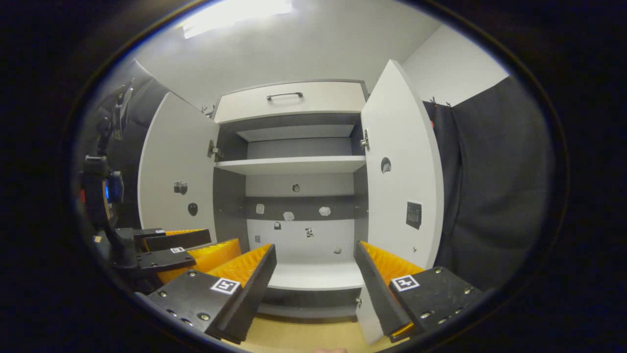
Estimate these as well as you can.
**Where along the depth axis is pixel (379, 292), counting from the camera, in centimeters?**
It's roughly 6.7 cm from the lens.

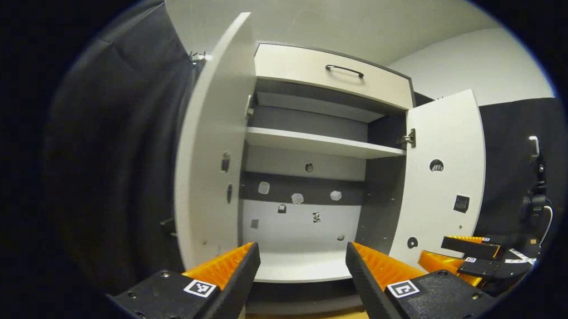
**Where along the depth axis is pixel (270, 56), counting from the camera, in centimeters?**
It's roughly 40.6 cm from the lens.

